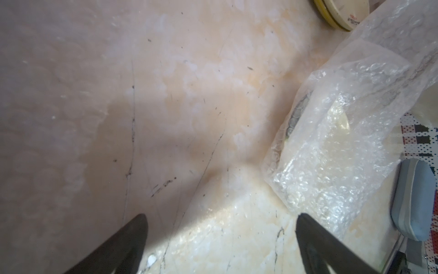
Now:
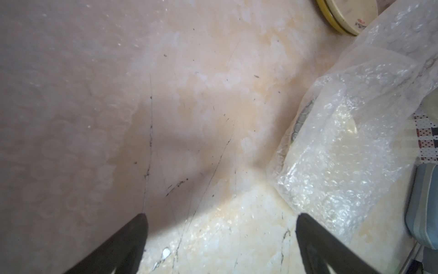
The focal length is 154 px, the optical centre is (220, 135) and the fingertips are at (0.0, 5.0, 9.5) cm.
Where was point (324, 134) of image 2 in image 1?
[318, 129]
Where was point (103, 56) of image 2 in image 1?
[72, 35]
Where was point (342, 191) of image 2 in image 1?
[335, 187]
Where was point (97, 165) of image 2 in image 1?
[64, 163]
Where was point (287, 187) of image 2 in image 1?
[283, 185]
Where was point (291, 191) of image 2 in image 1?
[287, 189]
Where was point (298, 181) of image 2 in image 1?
[294, 178]
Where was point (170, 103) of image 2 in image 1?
[156, 94]
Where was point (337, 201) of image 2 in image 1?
[331, 198]
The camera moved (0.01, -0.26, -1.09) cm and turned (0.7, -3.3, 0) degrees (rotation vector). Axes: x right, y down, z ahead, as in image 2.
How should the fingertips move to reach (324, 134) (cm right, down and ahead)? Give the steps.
In image 1: (318, 129)
Lens distortion: small
With the camera's turn undone = (318, 129) rotated by (-0.7, 3.3, 0) degrees = (331, 131)
Parallax in x = 331 - 324 = 7 px, too small to triangulate
Depth ~ 15.9 cm
Right of the camera = (x - centre x) * depth / focal length = (324 - 220) * 15.9 / 154 = 10.7 cm
Down from the camera = (y - centre y) * depth / focal length = (134 - 135) * 15.9 / 154 = -0.1 cm
Offset = (right, down, depth) - fingertips = (10.7, -0.1, 15.9) - (0.0, 5.0, 9.5) = (10.7, -5.1, 6.4) cm
Would the fingertips close on that exact spot? no
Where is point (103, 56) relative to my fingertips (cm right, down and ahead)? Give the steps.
In image 1: (72, 35)
Lens distortion: small
With the camera's turn undone = (72, 35) rotated by (-0.7, 3.3, 0) degrees = (89, 43)
Parallax in x = 89 - 103 = -14 px
Pixels from centre = 89 - 220 = -131 px
Depth = (focal length * move right - pixels from centre * move ahead) / parallax = (154 * 0.01 - (-131) * (-1.09)) / (-14) = (1.54 - 142.79) / (-14) = -141.25 / (-14) = 10.1 cm
Right of the camera ~ -7.7 cm
Down from the camera ~ -4.8 cm
Offset = (right, down, depth) - fingertips = (-7.7, -4.8, 10.1) - (0.0, 5.0, 9.5) = (-7.7, -9.8, 0.6) cm
Would the fingertips close on that exact spot? no
